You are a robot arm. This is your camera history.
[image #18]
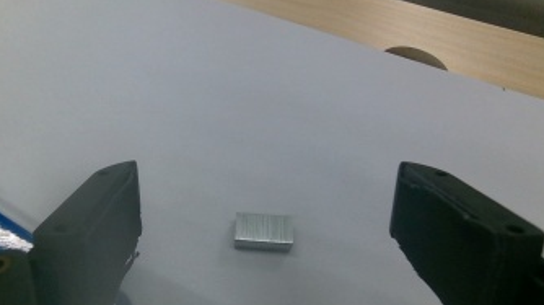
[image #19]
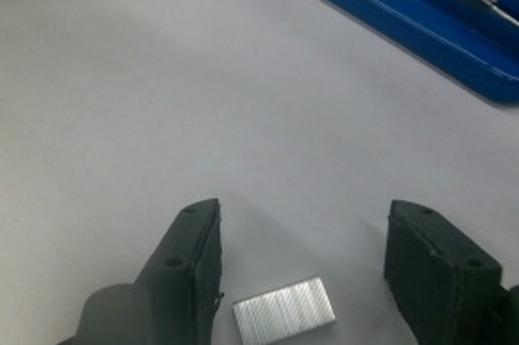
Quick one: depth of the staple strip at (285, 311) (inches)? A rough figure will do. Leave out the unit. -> 4
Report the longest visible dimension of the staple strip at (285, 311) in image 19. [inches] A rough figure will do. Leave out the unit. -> 1
